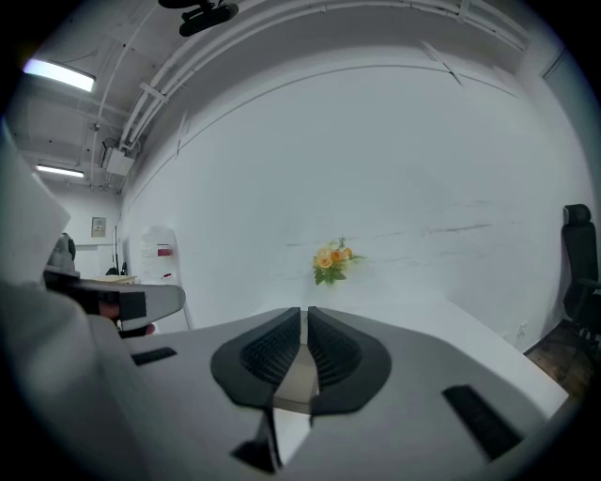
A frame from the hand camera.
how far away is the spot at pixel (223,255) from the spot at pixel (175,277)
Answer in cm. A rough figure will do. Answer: 73cm
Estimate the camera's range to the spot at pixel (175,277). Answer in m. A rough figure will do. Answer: 0.99m
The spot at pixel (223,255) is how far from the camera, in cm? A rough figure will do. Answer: 79cm
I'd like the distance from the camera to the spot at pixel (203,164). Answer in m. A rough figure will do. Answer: 0.88m
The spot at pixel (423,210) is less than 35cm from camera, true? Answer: No
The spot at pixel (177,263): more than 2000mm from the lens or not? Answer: No
